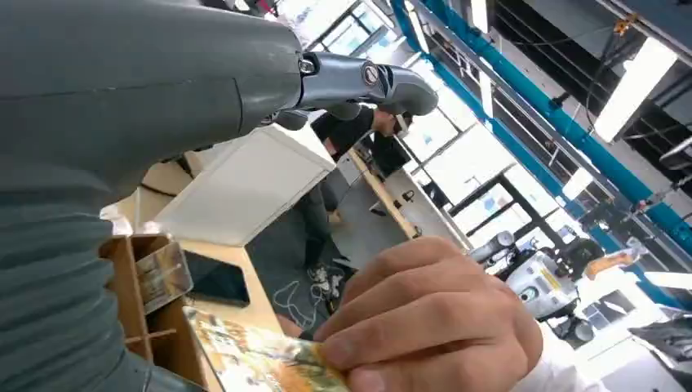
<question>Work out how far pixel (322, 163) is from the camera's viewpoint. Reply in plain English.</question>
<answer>Estimated at 64.2 centimeters.</answer>
